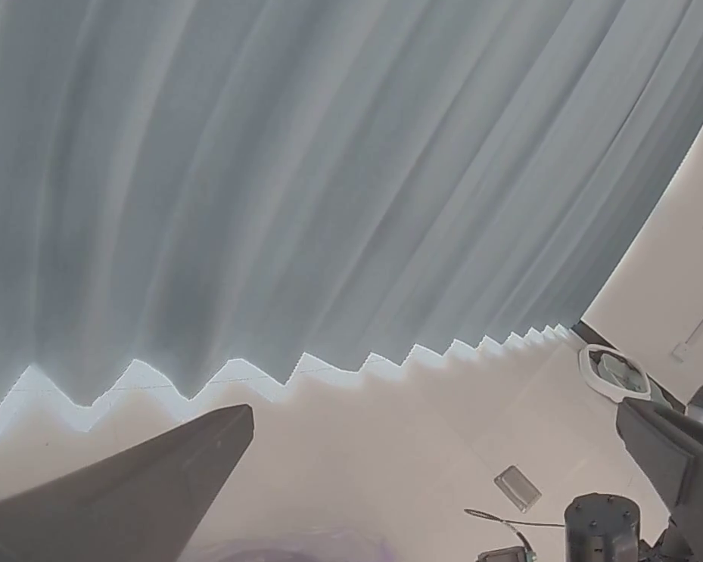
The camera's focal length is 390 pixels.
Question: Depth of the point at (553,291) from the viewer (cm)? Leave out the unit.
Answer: 154.6

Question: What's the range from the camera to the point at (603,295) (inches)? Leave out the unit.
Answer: 77.2

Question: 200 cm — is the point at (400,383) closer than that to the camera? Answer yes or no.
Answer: Yes

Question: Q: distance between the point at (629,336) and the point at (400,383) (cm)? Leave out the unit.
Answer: 155.8

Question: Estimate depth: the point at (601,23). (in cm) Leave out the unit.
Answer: 67.9

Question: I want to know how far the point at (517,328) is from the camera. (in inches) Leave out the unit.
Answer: 61.5

